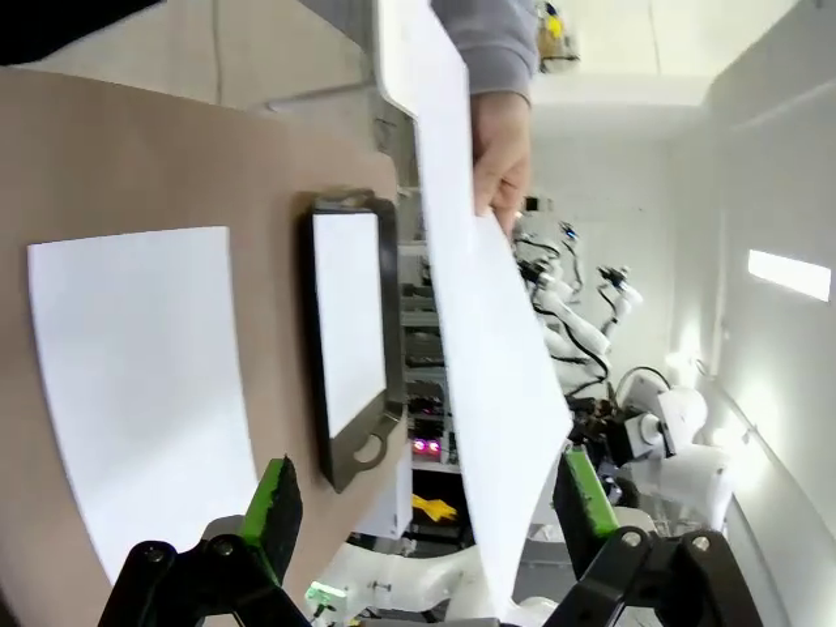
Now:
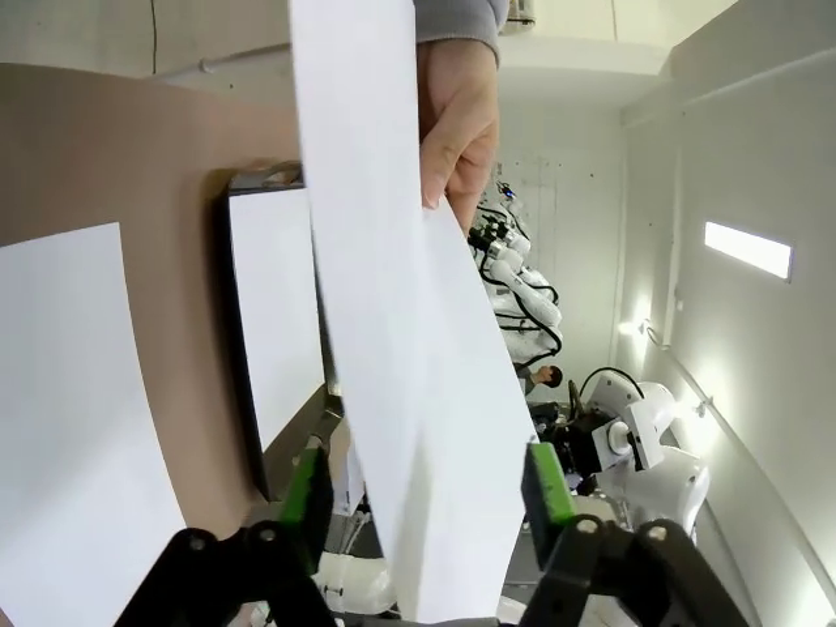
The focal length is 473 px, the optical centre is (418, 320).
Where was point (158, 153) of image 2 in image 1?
[256, 174]
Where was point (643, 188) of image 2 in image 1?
[689, 220]
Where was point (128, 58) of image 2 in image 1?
[193, 92]
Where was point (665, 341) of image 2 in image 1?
[712, 372]
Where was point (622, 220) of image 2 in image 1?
[670, 252]
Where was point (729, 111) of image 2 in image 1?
[768, 139]
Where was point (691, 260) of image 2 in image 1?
[737, 290]
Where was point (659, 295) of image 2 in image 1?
[706, 328]
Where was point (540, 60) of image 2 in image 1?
[585, 96]
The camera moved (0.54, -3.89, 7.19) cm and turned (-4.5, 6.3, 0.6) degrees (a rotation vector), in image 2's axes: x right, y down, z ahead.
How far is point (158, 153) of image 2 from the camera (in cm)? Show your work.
In image 1: (256, 174)
Lens distortion: too large to triangulate
Estimated depth ≈ 33.7 cm
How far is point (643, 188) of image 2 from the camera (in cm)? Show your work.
In image 1: (689, 220)
Lens distortion: too large to triangulate
Estimated depth ≈ 354.0 cm
